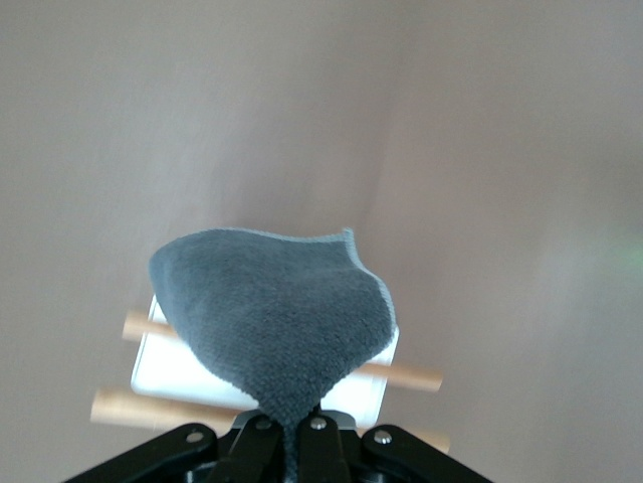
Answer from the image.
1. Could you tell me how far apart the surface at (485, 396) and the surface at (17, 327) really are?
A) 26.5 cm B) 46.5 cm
B) 46.5 cm
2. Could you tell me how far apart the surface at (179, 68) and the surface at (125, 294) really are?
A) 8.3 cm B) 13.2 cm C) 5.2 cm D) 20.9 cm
D) 20.9 cm
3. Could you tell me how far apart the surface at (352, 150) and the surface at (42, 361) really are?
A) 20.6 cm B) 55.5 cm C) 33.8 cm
C) 33.8 cm
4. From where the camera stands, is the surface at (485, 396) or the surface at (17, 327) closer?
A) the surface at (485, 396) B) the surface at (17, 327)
B) the surface at (17, 327)
